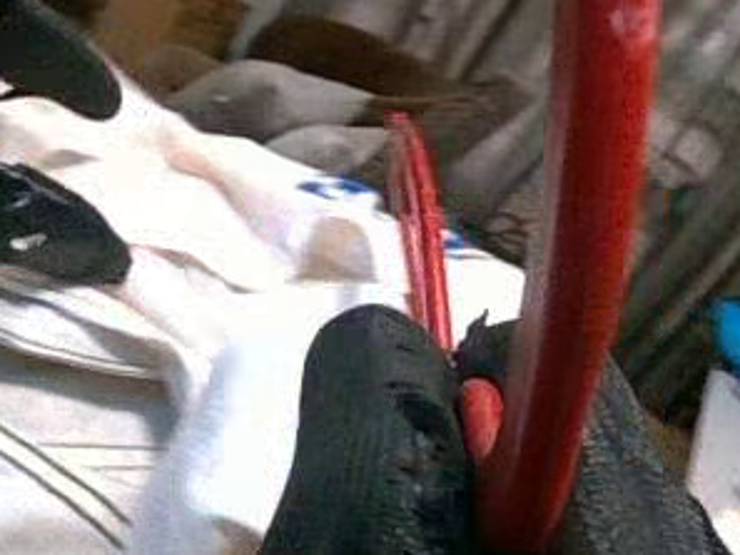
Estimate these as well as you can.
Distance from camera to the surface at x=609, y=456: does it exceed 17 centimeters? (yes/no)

No

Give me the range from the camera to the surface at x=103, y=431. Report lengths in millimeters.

278 millimeters

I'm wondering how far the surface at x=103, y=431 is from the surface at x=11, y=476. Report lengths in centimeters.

2.9 centimeters

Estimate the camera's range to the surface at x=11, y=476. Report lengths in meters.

0.258 meters

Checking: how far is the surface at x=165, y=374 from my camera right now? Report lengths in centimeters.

28.7 centimeters

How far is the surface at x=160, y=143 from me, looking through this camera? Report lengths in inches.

17.8 inches

